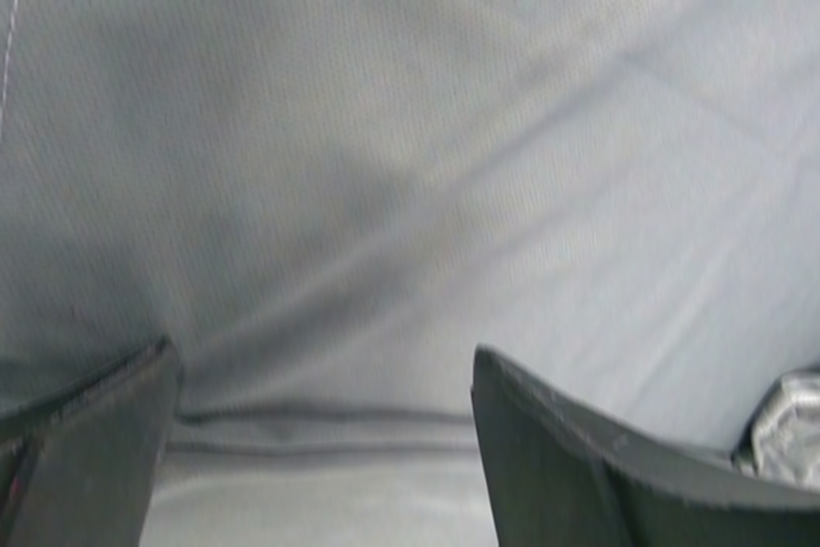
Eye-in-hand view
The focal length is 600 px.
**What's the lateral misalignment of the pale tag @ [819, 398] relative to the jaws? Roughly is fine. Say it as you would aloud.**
Twenty-six centimetres to the right

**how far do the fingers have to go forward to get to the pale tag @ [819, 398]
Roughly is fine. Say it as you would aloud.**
Eight centimetres

